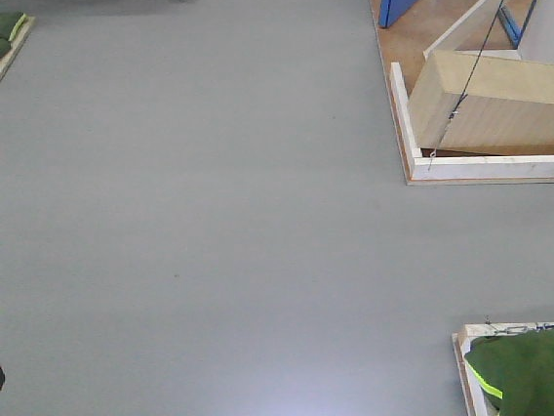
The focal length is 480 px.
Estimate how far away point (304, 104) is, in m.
1.889
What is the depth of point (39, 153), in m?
1.758
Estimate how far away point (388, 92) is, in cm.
189.8
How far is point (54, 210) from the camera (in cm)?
160.3
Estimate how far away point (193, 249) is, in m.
1.476
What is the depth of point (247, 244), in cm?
148.8
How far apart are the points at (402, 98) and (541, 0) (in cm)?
63.0
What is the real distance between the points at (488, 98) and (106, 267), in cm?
127.5
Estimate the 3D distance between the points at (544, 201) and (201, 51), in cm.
149.1
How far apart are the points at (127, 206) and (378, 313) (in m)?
0.898
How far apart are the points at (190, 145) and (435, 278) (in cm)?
98.1
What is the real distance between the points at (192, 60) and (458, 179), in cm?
121.4
